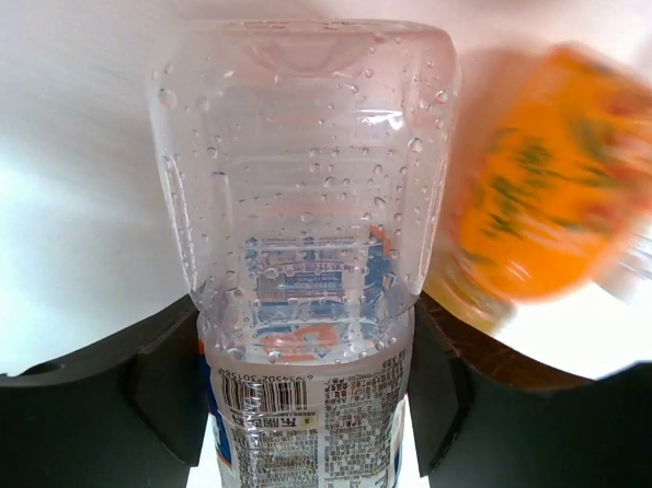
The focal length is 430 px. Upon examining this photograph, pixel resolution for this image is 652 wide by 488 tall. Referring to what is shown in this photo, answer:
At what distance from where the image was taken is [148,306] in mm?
197

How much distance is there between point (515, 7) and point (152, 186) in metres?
0.160

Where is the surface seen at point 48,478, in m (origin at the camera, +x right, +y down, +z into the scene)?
(-0.041, 0.034, 0.062)

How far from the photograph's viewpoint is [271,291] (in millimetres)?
114

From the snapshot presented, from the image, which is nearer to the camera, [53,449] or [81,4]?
[53,449]

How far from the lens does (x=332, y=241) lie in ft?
0.383

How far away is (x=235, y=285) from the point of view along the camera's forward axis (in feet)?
0.375

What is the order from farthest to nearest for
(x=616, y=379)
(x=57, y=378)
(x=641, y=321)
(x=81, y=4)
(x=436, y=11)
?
(x=641, y=321), (x=436, y=11), (x=81, y=4), (x=57, y=378), (x=616, y=379)

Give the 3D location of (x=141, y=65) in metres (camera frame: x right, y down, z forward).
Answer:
(-0.066, -0.064, 0.153)

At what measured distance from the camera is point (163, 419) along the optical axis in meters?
0.097

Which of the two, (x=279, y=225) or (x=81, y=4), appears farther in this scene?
(x=81, y=4)

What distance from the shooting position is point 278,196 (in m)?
0.117

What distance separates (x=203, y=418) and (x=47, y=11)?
0.463ft

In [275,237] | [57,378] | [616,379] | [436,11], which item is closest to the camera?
[616,379]

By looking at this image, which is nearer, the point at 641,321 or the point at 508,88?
the point at 508,88

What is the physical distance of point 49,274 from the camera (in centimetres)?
18.2

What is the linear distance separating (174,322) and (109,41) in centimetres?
10.6

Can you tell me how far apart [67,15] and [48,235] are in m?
0.084

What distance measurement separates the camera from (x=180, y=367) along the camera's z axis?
10.7 centimetres

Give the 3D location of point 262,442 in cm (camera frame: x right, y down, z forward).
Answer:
(-1.8, 5.5, 11.8)

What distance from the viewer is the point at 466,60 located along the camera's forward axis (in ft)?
0.566

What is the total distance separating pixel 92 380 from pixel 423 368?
7.9 centimetres

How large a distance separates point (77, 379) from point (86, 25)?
13.1cm
